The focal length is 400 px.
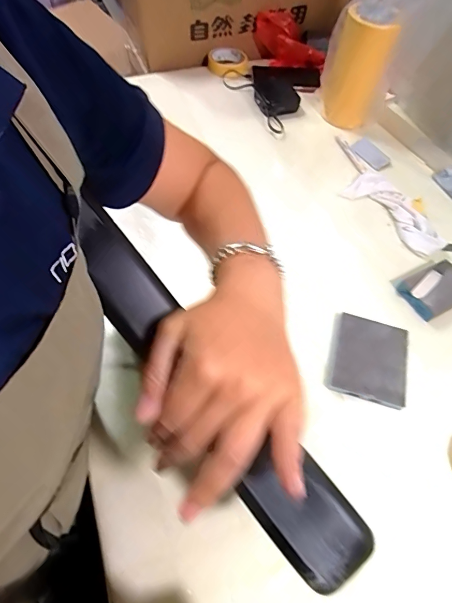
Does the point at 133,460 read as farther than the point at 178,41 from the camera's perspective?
No

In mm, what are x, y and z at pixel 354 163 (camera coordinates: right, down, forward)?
(253, -271, 778)

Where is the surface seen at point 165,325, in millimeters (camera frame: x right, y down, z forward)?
(-37, 15, 245)

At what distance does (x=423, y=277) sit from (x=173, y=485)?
1.531 ft

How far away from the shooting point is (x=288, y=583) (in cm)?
40.6

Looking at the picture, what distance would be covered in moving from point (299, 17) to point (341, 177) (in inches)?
19.27

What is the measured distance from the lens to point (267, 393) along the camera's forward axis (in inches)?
8.58

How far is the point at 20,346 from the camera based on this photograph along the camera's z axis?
0.656ft

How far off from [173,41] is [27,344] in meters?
0.932

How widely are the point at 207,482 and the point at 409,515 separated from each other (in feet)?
1.265

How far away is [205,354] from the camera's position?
21.8cm

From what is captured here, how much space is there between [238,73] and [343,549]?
37.92 inches

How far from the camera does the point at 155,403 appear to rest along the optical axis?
0.759 ft

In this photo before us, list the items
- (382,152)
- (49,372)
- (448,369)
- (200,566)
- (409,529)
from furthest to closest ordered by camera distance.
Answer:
(382,152) > (448,369) > (409,529) > (200,566) > (49,372)

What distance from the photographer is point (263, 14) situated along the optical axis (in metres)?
0.906

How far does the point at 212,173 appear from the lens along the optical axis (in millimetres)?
369

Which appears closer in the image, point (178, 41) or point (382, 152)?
point (382, 152)

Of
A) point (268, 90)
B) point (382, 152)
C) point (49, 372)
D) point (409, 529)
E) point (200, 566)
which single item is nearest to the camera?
point (49, 372)

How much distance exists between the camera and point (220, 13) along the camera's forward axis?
88.2 centimetres

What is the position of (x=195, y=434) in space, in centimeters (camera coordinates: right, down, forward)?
(-1.7, 7.4, 22.1)

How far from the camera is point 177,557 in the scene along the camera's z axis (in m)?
0.424

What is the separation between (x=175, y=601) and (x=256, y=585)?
0.276ft
